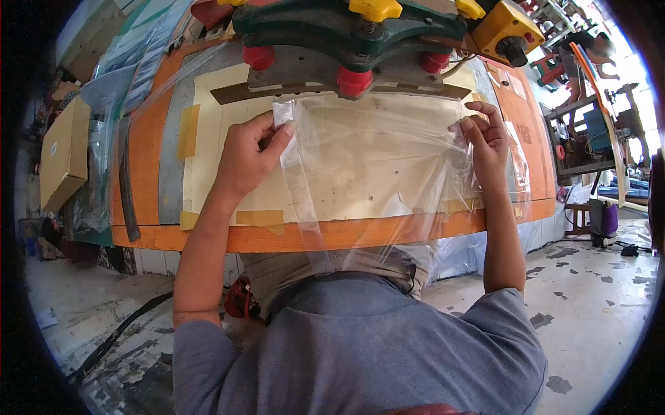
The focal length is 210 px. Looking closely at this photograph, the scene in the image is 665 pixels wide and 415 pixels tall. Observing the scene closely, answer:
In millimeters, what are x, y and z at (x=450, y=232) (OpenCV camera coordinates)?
(193, 53, 337)

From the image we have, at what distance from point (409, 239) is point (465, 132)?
0.19m

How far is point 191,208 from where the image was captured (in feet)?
1.01

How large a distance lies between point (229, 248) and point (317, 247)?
0.490 feet

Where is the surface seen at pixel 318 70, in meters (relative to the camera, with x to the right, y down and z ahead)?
(-0.026, -0.156, 0.216)

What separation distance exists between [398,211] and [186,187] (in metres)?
0.37

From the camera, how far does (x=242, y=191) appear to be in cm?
25.7

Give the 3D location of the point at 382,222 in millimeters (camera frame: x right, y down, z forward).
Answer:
(66, 32, 325)

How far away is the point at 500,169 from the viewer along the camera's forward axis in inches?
10.59

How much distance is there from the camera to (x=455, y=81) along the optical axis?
345 millimetres

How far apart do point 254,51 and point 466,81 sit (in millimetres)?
420

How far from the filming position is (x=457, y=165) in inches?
12.01

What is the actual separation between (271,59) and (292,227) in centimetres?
23.9

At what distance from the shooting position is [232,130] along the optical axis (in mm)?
237

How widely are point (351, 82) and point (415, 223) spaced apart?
0.23 meters

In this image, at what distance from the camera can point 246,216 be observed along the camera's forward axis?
31.5cm

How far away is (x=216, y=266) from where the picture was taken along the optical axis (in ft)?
0.90

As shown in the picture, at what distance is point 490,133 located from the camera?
26.3cm
